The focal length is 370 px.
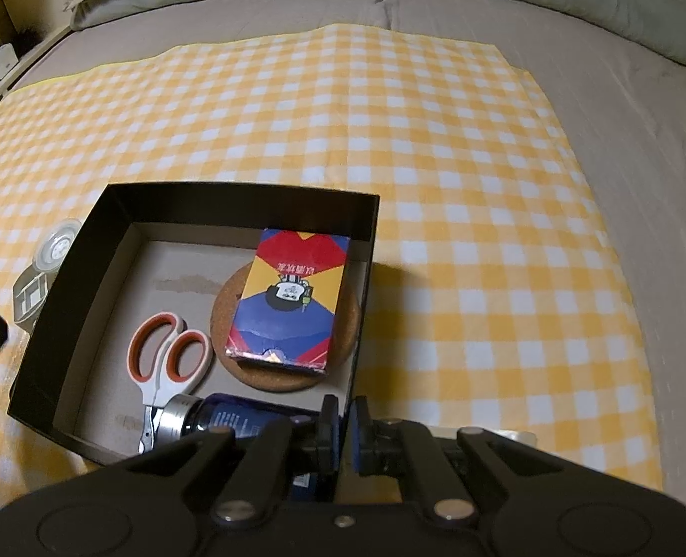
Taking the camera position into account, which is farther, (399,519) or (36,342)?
(36,342)

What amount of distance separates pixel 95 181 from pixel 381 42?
1.340 ft

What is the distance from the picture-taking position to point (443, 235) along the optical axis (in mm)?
279

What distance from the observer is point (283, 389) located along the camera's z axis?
0.703 feet

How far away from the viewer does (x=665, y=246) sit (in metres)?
0.276

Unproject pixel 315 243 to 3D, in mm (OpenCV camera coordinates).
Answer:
(-18, -23, 242)

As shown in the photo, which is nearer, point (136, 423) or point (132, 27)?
point (136, 423)

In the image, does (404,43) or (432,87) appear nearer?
(432,87)

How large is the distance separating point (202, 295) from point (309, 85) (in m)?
0.281

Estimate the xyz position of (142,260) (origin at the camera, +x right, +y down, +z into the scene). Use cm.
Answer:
(-16.4, -1.8, 27.3)

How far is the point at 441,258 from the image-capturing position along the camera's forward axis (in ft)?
0.881

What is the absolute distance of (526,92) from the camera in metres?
0.403

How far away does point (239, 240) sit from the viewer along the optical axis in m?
0.267

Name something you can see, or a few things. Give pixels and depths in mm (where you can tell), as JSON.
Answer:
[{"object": "dark blue bottle", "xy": [239, 417], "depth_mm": 150}, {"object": "cork coaster", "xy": [230, 316]}, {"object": "scissors", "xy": [165, 351], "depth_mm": 228}, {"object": "card box", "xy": [290, 298], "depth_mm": 220}]

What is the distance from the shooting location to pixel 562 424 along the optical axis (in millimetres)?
201

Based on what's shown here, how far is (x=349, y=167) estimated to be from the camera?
0.316 m

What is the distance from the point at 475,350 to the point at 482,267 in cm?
6.7

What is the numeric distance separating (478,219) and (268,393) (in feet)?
0.687
